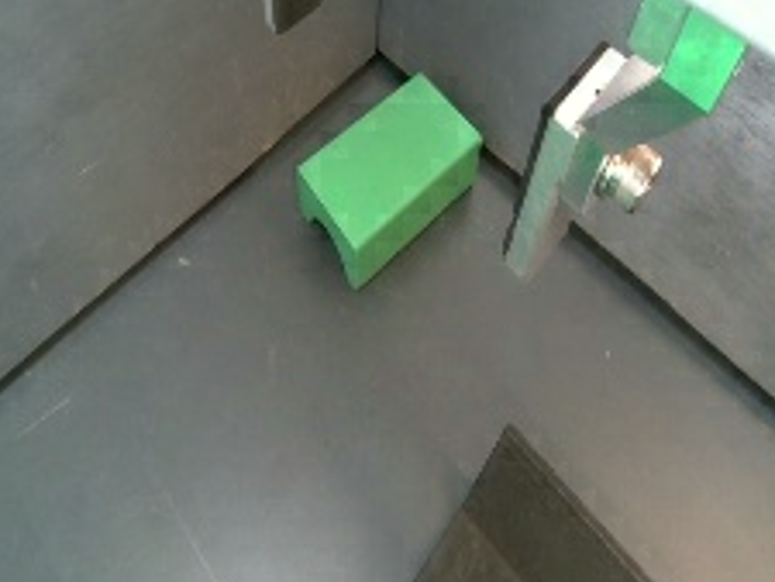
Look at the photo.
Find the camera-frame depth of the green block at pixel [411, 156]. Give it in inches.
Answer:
12.8
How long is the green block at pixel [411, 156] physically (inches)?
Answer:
4.0
